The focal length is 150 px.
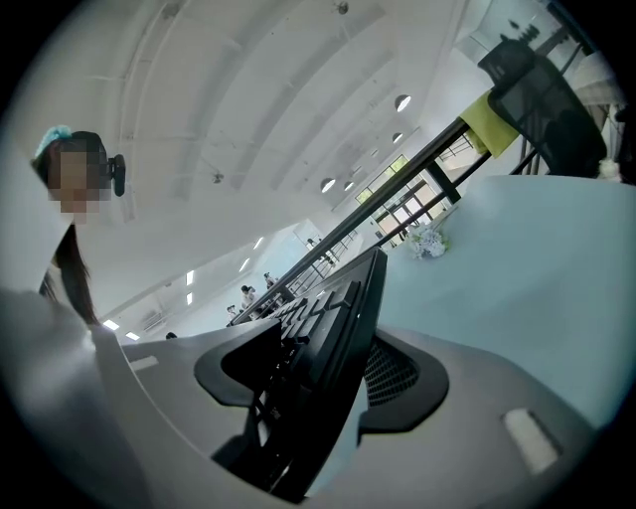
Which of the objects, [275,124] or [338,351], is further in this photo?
[275,124]

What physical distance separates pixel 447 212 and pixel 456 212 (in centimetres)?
5.5

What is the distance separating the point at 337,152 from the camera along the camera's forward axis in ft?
14.665

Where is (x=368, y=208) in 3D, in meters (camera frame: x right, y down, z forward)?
(0.259, -0.213, 0.754)

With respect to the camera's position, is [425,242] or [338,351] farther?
[425,242]

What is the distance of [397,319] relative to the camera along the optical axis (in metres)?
0.307

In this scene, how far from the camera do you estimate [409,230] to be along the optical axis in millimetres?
444

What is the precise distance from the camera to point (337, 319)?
84 millimetres

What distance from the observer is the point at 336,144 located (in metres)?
4.147

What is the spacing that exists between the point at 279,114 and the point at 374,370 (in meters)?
3.721

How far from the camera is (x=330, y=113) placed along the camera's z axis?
3.050 metres

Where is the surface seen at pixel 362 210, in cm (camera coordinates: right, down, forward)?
(23.1, -20.6, 77.1)

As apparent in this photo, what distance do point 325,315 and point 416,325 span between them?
0.267 m

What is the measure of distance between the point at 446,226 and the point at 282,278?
113.0 cm

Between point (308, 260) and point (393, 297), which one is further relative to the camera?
point (308, 260)

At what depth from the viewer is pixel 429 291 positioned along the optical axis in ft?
0.957

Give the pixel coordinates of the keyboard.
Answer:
(333, 318)

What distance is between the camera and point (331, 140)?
12.832 feet
